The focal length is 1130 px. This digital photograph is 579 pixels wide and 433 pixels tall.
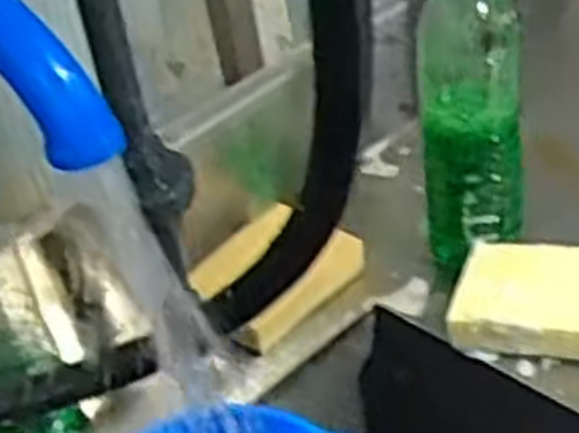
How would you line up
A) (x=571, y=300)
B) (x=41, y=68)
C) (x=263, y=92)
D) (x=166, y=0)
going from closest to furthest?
(x=41, y=68)
(x=571, y=300)
(x=263, y=92)
(x=166, y=0)

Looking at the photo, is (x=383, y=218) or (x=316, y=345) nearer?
(x=316, y=345)

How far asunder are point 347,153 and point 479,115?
9.26 inches

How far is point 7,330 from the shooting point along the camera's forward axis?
0.658 m

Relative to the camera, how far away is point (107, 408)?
2.195 feet

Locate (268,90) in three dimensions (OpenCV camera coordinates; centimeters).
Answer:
(-1.3, -8.1, 74.3)

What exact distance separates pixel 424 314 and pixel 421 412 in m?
0.201

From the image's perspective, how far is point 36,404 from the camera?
25.99 inches

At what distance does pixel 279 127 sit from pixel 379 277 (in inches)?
4.79

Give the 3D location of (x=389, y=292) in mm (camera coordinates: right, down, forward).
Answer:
(65, 49, 729)

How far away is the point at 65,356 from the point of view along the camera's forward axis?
26.27 inches

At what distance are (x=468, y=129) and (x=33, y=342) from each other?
0.285 metres

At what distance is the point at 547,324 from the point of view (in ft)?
2.091

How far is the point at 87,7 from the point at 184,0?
0.304 meters

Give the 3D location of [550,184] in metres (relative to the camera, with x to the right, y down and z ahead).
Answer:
(0.177, -0.022, 0.756)

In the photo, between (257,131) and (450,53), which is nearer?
(450,53)

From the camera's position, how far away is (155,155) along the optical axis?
0.596 m

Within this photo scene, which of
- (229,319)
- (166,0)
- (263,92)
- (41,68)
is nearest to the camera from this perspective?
(41,68)

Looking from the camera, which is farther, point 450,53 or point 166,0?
point 166,0

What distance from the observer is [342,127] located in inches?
18.00

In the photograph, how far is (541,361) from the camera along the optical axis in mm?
655

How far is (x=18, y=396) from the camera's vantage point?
662mm

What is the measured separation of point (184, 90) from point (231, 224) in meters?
0.130
